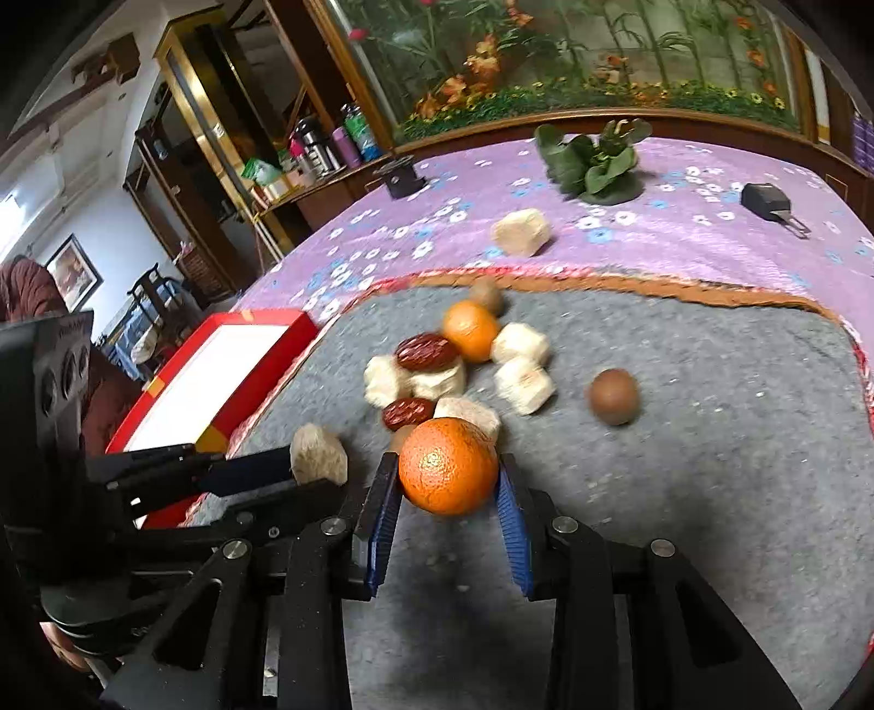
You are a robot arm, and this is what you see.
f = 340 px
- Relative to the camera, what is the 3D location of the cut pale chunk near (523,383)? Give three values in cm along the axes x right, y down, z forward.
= (3.3, 0.3, 14.1)
